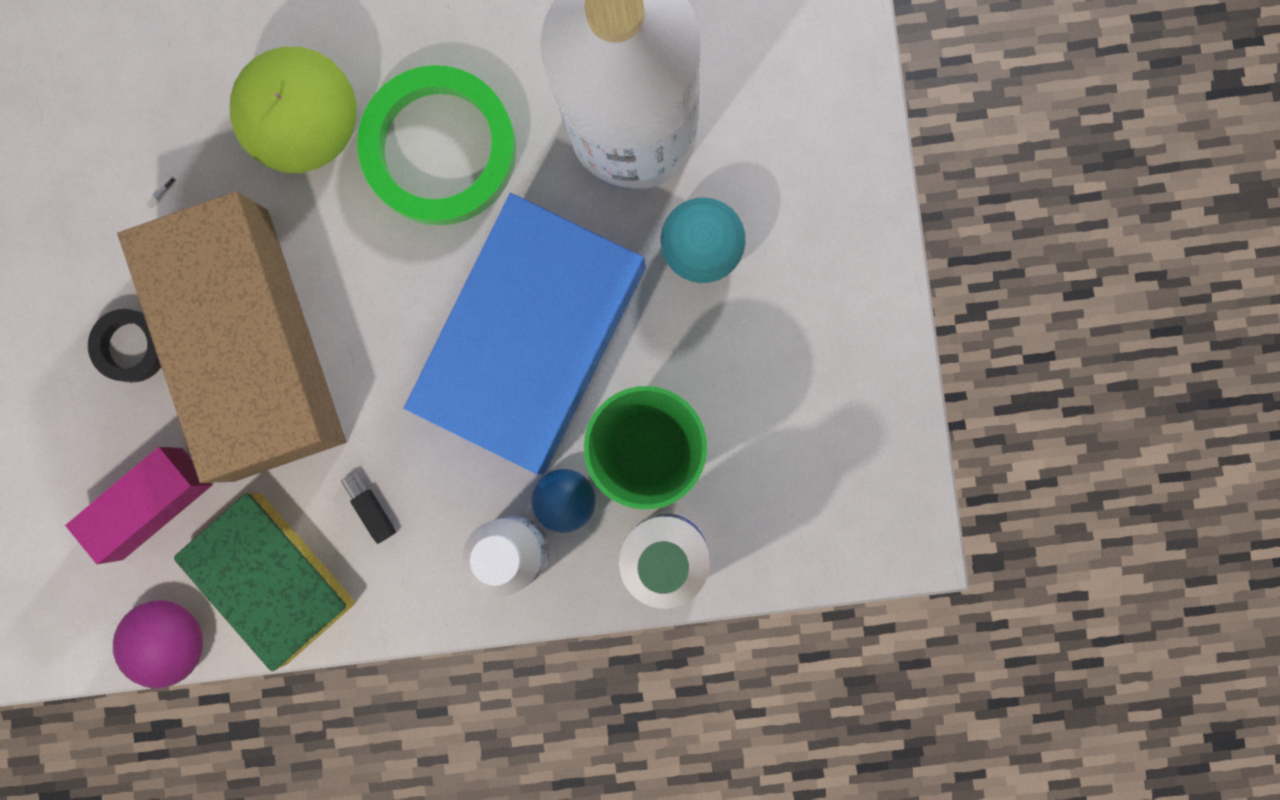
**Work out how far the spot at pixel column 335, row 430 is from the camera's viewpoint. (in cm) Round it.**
115 cm

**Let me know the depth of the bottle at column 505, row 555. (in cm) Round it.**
106 cm

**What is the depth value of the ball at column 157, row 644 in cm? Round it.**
112 cm

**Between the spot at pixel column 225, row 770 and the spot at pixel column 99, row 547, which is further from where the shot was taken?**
the spot at pixel column 225, row 770

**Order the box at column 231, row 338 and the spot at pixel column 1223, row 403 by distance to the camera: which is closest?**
the box at column 231, row 338

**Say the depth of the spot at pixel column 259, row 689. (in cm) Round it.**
178 cm

